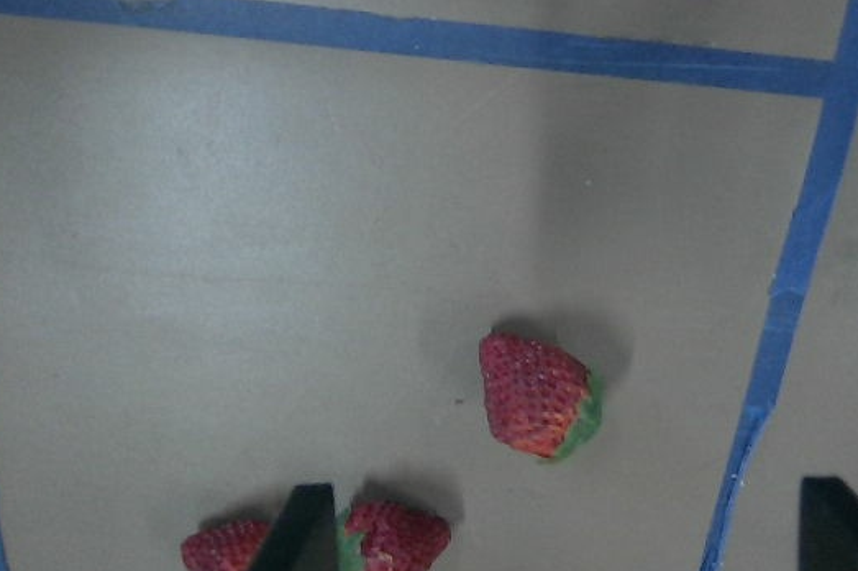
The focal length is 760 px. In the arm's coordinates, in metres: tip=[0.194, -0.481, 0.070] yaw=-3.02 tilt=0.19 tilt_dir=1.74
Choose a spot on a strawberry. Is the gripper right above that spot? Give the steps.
Strawberry: at (540, 392)
Going straight down, the gripper lands at: (549, 390)
Gap right in the image ≈ -0.002 m
Gap up in the image ≈ -0.001 m
Image right, in the arm's axes = (cos(yaw), sin(yaw)) = (cos(-3.02), sin(-3.02)) = (-0.993, -0.121)
Image up, in the arm's axes = (-sin(yaw), cos(yaw)) = (0.121, -0.993)
Move = gap right × image right + gap up × image up = -0.002 × (-0.993, -0.121) + (-0.001) × (0.121, -0.993) = (0.002, 0.001) m
Goal = tip + move = (0.194, -0.481) + (0.002, 0.001) = (0.196, -0.480) m
Distance to move = √(0.002² + 0.001²) = 0.002 m
Lined up (within 0.02 m)? 0.002 < 0.02, so yes
